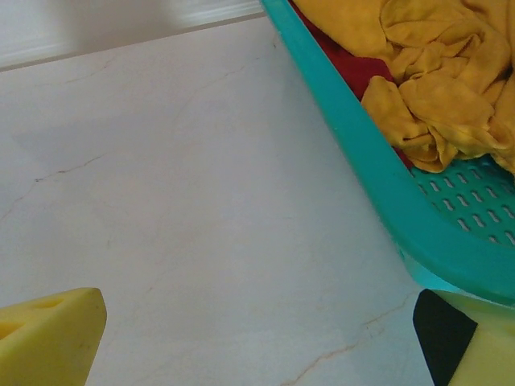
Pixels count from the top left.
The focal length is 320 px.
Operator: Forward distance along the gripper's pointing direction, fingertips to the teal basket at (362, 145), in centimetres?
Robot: 6.6 centimeters
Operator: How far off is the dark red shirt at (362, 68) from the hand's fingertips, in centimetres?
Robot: 18.9 centimeters
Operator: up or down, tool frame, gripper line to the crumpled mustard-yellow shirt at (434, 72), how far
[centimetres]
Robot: up by 5.1 centimeters
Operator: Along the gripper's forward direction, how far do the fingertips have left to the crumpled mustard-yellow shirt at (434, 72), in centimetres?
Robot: 14.9 centimeters
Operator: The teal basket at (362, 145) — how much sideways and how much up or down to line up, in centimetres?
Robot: right by 4.5 centimeters, up by 2.9 centimeters
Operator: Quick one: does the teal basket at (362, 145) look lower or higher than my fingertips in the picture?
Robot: higher
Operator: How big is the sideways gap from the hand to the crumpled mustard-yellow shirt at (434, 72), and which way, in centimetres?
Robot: right by 11.3 centimeters
